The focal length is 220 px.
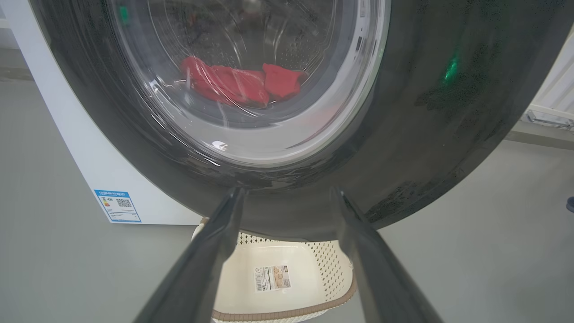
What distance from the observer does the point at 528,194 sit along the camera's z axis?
1.000m

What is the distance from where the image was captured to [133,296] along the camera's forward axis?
450mm

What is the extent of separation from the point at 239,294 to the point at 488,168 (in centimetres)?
137.6

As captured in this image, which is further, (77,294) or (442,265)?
(442,265)

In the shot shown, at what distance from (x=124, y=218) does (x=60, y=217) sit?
0.645ft

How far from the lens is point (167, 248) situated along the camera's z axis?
539mm

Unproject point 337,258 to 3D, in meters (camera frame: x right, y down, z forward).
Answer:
(0.109, 0.185, 0.477)

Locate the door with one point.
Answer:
(448,134)

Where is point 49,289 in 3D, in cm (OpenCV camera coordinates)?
(-49.8, 24.1, 42.6)

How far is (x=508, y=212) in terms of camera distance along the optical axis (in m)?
0.874

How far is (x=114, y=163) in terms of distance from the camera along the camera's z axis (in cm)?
41.6

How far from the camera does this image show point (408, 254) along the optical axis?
0.649 metres

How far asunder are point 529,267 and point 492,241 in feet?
0.405

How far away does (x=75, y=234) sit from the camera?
52.1 centimetres

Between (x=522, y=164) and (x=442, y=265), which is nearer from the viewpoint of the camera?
(x=442, y=265)

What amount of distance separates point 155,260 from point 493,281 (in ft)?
3.075

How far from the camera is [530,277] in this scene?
0.651 metres
